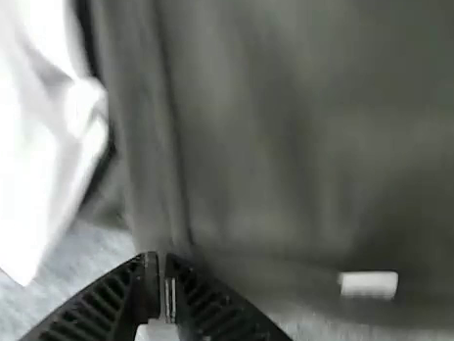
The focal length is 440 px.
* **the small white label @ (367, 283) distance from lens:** 5 inches.
